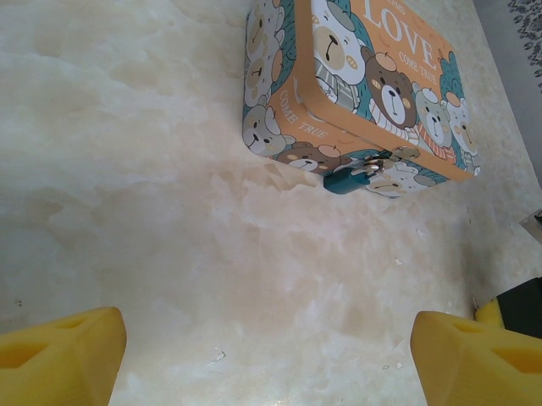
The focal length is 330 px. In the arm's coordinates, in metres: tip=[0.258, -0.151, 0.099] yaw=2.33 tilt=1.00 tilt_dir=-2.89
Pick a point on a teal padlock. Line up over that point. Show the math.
Teal padlock: at (345, 179)
Where the gripper would land: (160, 329)
Offset right in the picture ≈ 0.115 m
Offset up in the picture ≈ 0.103 m
Picture right, in the arm's axes = (cos(yaw), sin(yaw)) = (cos(2.33), sin(2.33)) = (-0.688, 0.725)
Picture up, in the arm's axes = (-sin(yaw), cos(yaw)) = (-0.725, -0.688)
Move = offset right · picture right + offset up · picture up = 0.115 · (-0.688, 0.725) + 0.103 · (-0.725, -0.688) = (-0.154, 0.013) m
Goal = tip + move = (0.258, -0.151) + (-0.154, 0.013) = (0.104, -0.138) m
Length of the move = √((-0.154)² + 0.013²) = 0.155 m
Already lined up (within 0.02 m)? 0.155 ≥ 0.02, so no
